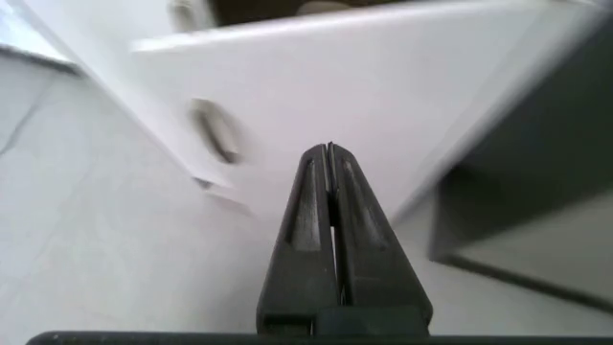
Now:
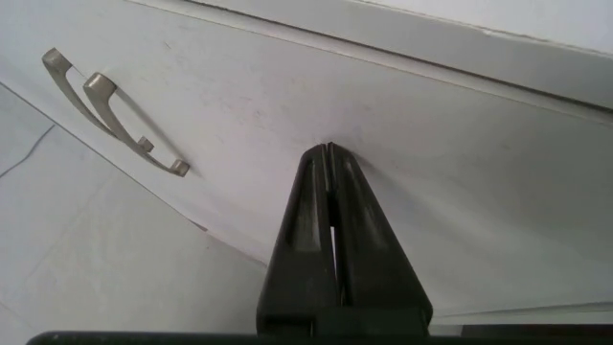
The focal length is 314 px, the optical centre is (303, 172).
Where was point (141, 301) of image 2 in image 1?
[158, 258]
